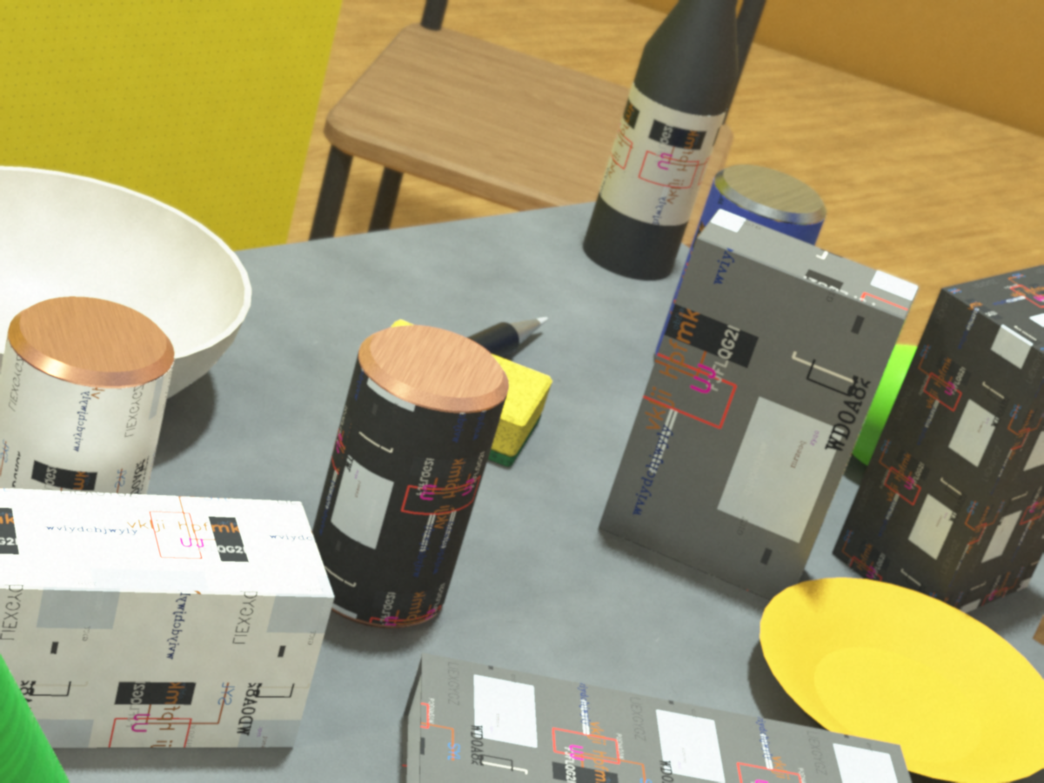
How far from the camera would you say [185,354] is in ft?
3.05

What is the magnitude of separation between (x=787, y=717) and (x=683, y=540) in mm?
117

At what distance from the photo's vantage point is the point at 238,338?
42.45 inches

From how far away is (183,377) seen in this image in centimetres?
94.1

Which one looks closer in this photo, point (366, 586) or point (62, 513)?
point (62, 513)

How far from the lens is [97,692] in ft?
2.51

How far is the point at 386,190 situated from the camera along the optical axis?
2.67 metres

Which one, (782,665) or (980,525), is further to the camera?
(980,525)

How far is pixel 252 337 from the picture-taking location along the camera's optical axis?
1084 mm

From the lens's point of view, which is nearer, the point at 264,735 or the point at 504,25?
the point at 264,735

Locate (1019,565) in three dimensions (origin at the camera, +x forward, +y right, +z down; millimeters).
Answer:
(1048, 258, 90)

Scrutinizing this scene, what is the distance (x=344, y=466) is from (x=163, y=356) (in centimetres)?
10.1

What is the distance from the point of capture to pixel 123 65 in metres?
1.47

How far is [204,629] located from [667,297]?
56.1 centimetres

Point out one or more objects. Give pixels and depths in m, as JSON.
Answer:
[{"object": "box", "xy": [960, 452], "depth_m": 0.980}, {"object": "can", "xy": [406, 472], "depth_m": 0.848}]

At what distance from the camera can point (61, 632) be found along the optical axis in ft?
2.44

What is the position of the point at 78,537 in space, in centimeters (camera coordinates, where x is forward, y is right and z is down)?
(76.2, -16.7, 5.5)

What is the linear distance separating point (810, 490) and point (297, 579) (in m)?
0.29
